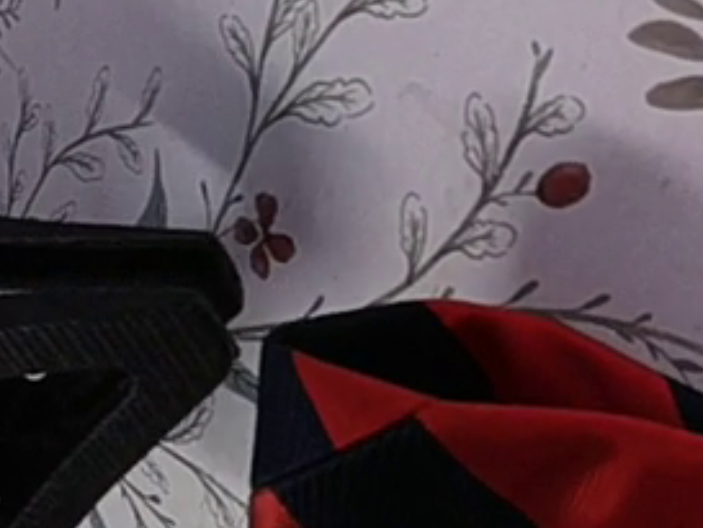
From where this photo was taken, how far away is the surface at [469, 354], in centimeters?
Approximately 10.4 centimeters.

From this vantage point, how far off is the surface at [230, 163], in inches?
Estimated at 6.1 inches.

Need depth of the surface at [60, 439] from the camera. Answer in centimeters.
The camera is 13.0 centimeters from the surface at [60, 439].

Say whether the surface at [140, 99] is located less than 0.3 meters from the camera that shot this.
yep

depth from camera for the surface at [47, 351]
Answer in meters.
0.114 meters from the camera.

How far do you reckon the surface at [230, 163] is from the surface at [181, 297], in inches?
Roughly 1.7 inches in a straight line.

